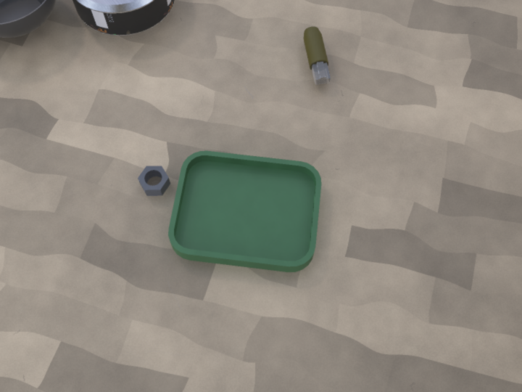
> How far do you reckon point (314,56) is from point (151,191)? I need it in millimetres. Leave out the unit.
166
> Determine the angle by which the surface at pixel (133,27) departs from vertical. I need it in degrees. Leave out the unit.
0
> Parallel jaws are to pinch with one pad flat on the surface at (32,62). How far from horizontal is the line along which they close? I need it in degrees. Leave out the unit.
90
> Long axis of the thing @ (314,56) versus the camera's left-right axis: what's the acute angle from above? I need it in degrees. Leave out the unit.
82
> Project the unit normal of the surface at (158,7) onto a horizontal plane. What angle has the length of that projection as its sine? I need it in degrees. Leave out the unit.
90
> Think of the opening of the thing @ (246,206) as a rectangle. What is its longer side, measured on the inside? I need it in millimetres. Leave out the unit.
93
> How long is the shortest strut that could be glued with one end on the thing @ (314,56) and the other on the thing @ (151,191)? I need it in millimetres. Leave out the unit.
137
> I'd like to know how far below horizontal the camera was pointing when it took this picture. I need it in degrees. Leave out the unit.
65
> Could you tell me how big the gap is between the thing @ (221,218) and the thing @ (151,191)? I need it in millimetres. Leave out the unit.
8
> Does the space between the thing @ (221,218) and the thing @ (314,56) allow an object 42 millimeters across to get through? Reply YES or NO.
YES.
